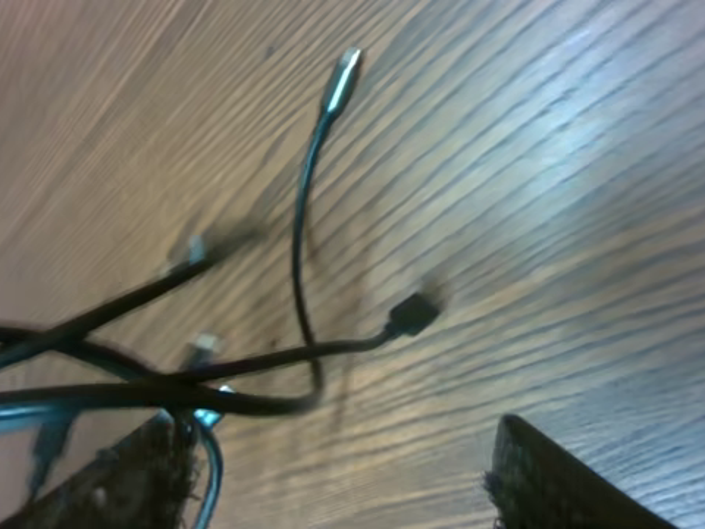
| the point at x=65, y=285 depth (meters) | 0.348 |
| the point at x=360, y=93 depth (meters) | 0.219 |
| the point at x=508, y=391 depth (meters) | 0.208 |
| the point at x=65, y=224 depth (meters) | 0.337 |
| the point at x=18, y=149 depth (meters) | 0.350 |
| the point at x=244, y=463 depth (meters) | 0.290 |
